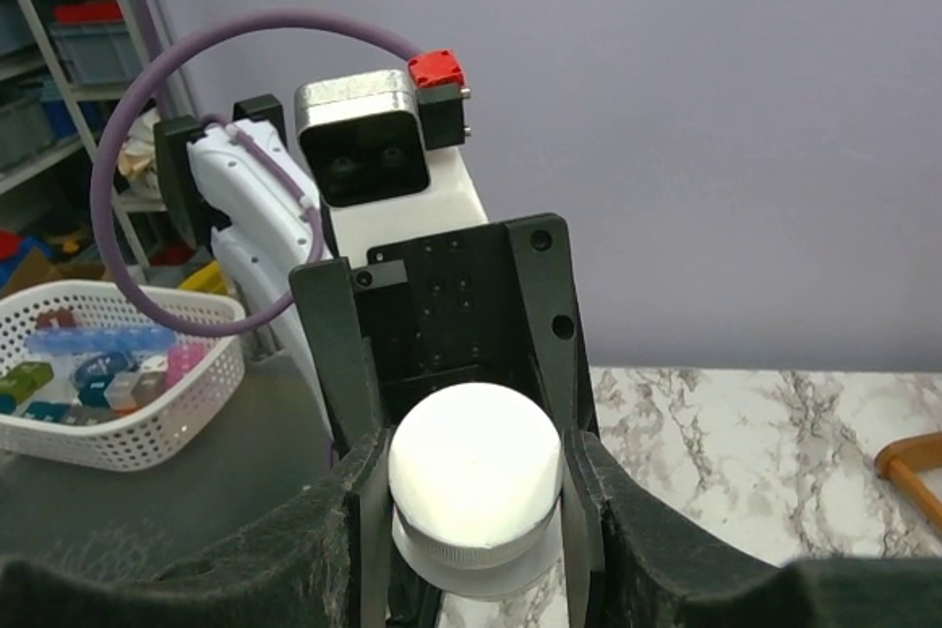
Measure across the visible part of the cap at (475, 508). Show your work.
True size ≈ 4.9 cm
Opposite edges: (475, 383), (475, 597)
Size in pixels = 597 - 383 = 214 px
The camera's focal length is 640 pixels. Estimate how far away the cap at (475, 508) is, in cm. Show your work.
Distance from the camera = focal length · true size / size in pixels = 640 · 4.9 / 214 = 14.7 cm
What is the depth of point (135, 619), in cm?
4.2
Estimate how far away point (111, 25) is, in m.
1.811
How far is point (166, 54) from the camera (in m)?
0.238
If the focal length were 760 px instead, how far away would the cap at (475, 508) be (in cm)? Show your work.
Distance from the camera = focal length · true size / size in pixels = 760 · 4.9 / 214 = 17.4 cm
